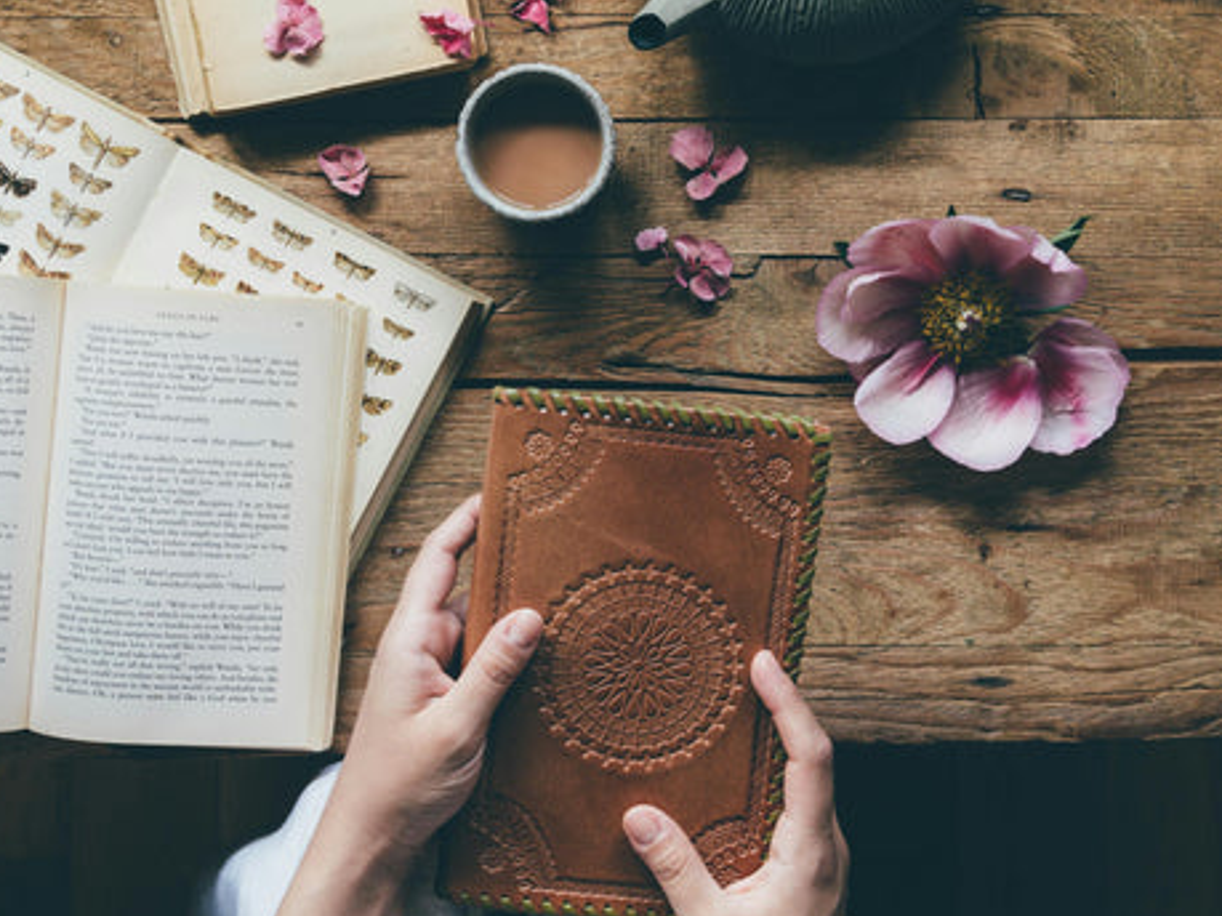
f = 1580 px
### Please determine how far apart the white ceramic cup at x=499, y=102 and the book page at x=195, y=520 are. Use inches. Tell me briefly.
I'd say 9.1 inches.

### Please determine how far apart the point at x=89, y=254 and the embossed leather cover at x=632, y=640 are. Use inches. Tell me briefly.
I'd say 12.0 inches.

### Please determine how far apart the point at x=352, y=888 and the point at x=645, y=286 are. Use inches. Tell me briefly.
I'd say 11.5 inches.

### What is the depth value of the white ceramic cup in inches? Tell me briefly.
Roughly 26.9 inches.

### How much distance separates the camera from the book page at x=195, y=520 in inches? Tell me briefly.
Its depth is about 28.1 inches.

### What distance separates the point at x=645, y=286 from the camera in inches? Tell me briefly.
Around 28.3 inches.

### camera to the embossed leather cover at x=632, y=640 distance pls
Use inches. Tell me briefly.
Maybe 25.6 inches.

### Report the depth value at the point at x=808, y=97. Use inches. Tell me briefly.
I'd estimate 28.3 inches.

